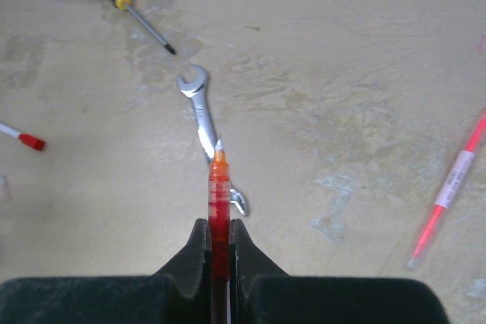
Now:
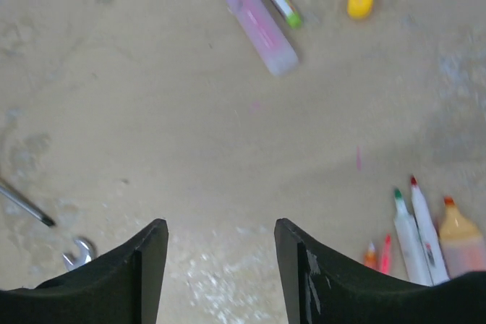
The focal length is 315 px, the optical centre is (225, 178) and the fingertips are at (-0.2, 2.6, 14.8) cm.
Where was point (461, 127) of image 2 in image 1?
out of view
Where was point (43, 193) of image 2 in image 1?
[172, 27]
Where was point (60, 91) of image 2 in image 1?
out of view
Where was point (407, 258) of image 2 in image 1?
out of view
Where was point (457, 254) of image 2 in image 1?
out of view
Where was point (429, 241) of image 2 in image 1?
out of view
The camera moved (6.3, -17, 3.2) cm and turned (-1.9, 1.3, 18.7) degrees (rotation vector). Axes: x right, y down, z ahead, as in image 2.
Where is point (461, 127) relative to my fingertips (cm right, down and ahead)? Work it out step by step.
Match in image 1: out of view, so can't triangulate
Estimated depth ≈ 20.9 cm
Right of the camera = (x - centre x) × depth / focal length = (461 - 225) × 20.9 / 315 = 15.7 cm
Down from the camera = (y - centre y) × depth / focal length = (127 - 178) × 20.9 / 315 = -3.4 cm
From the fingertips = (right, down, depth) - fingertips = (15.7, -3.4, 20.9) - (-0.2, 2.6, 14.8) = (15.9, -6.0, 6.1) cm
Between the fingers? no
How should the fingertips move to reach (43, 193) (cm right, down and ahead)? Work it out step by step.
Match in image 1: (172, 27)
Lens distortion: small
With the camera's turn undone = (172, 27) rotated by (1.9, -1.3, -18.7) degrees = (115, 40)
Parallax in y = 40 - 193 = -153 px
Pixels from centre = 40 - 178 = -138 px
Depth = (focal length × move down - pixels from centre × move ahead) / parallax = (315 × (-17) - (-138) × 3.2) / (-153) = (-5355 - (-441.6)) / (-153) = -4913.4 / (-153) = 32.1 cm
Right of the camera ≈ -18.7 cm
Down from the camera ≈ 1.6 cm
From the fingertips = (right, down, depth) - fingertips = (-18.7, 1.6, 32.1) - (-0.2, 2.6, 14.8) = (-18.5, -1.0, 17.3) cm
Between the fingers? no
